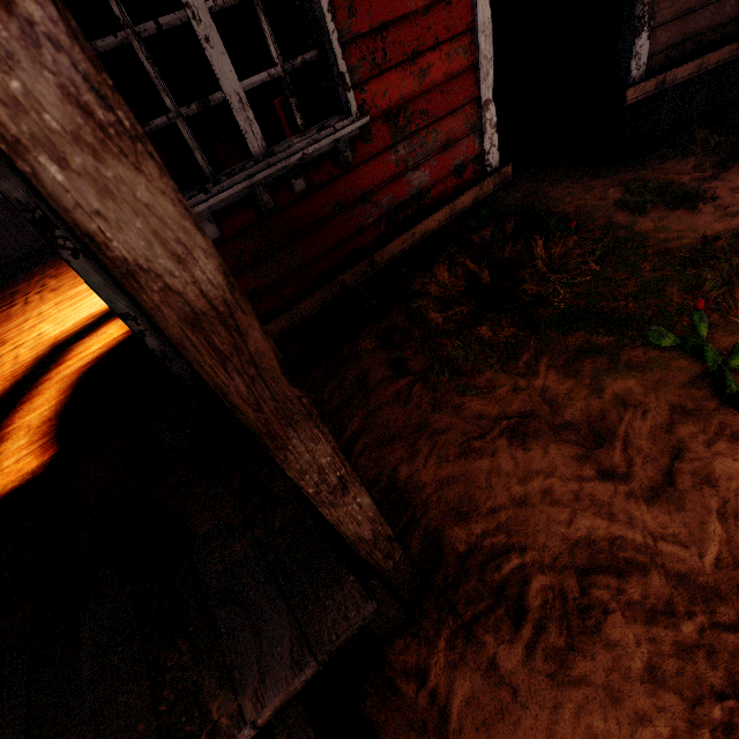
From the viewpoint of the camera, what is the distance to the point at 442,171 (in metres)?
3.09

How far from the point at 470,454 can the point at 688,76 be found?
14.9 ft

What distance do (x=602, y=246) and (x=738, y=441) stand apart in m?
2.03

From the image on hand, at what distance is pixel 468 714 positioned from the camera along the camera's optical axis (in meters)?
1.58

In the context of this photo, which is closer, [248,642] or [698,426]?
[248,642]

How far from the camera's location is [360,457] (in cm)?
248

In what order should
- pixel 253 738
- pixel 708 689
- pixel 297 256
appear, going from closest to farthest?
pixel 253 738
pixel 708 689
pixel 297 256

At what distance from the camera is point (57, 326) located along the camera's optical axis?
383 centimetres

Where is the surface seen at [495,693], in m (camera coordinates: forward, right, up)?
(1.60, 0.55, -1.40)

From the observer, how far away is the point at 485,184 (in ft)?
10.9

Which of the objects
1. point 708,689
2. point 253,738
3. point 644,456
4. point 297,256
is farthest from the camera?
point 297,256

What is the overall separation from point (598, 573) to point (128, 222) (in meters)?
2.18

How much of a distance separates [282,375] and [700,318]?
101 inches

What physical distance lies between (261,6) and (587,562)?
3301 millimetres

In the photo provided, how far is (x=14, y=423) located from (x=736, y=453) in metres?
4.58

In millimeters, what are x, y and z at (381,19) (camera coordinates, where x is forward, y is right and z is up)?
(2297, 75, 2178)

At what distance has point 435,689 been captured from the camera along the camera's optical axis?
1640 mm

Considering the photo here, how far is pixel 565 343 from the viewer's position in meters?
2.66

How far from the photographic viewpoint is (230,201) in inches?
86.7

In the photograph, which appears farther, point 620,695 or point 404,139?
point 404,139

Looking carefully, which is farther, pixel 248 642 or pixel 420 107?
pixel 420 107

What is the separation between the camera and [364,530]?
1.24 metres

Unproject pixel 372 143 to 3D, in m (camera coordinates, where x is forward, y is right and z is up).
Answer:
(2.62, 0.02, 1.60)
